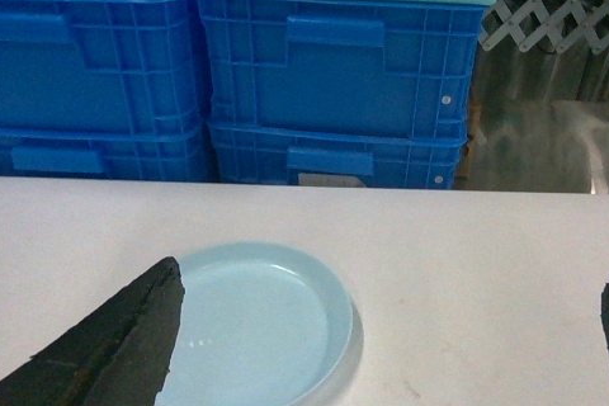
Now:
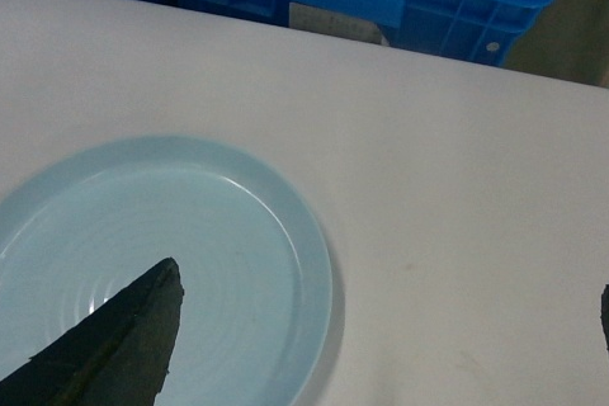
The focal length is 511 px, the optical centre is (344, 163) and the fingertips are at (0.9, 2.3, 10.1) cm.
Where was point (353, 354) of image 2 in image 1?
[371, 350]
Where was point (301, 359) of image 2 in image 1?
[337, 352]
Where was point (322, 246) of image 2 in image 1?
[342, 292]
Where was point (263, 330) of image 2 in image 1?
[308, 344]
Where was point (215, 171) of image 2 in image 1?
[265, 264]
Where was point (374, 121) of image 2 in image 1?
[366, 228]
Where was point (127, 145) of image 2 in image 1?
[208, 253]
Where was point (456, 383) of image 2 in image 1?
[443, 359]
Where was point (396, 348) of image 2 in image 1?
[400, 344]
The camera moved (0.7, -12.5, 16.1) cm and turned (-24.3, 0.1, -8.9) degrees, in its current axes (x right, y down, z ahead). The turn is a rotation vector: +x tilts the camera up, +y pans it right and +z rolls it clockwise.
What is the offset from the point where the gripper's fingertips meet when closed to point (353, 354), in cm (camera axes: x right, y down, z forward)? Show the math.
Match in image 1: (371, 350)
Lens distortion: small
Corrected for the turn = (371, 350) rotated by (24.3, -0.1, 8.9) degrees = (357, 128)
Disparity in y = 128 - 354 = -226 px
Pixels from centre = 128 - 163 = -35 px
Depth = (focal length · move down - pixels from centre · move ahead) / disparity = (511 · (-12.5) - (-35) · 16.1) / (-226) = (-6387.5 - (-563.5)) / (-226) = -5824 / (-226) = 25.8 cm
Right of the camera = (x - centre x) · depth / focal length = (353 - 344) · 25.8 / 511 = 0.5 cm
Down from the camera = (y - centre y) · depth / focal length = (354 - 163) · 25.8 / 511 = 9.6 cm
From the fingertips = (right, down, depth) - fingertips = (0.5, 9.6, 25.8) - (0.9, 2.3, 10.1) = (-0.4, 7.3, 15.7) cm
Between the fingers? no
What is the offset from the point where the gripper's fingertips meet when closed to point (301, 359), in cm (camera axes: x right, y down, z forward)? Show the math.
Match in image 1: (337, 352)
Lens distortion: small
Corrected for the turn = (337, 352) rotated by (24.3, -0.1, 8.9) degrees = (325, 125)
Disparity in y = 125 - 359 = -234 px
Pixels from centre = 125 - 163 = -38 px
Depth = (focal length · move down - pixels from centre · move ahead) / disparity = (511 · (-12.5) - (-38) · 16.1) / (-234) = (-6387.5 - (-611.8)) / (-234) = -5775.7 / (-234) = 24.7 cm
Right of the camera = (x - centre x) · depth / focal length = (301 - 344) · 24.7 / 511 = -2.1 cm
Down from the camera = (y - centre y) · depth / focal length = (359 - 163) · 24.7 / 511 = 9.5 cm
From the fingertips = (right, down, depth) - fingertips = (-2.1, 9.5, 24.7) - (0.9, 2.3, 10.1) = (-3.0, 7.2, 14.6) cm
Between the fingers? no
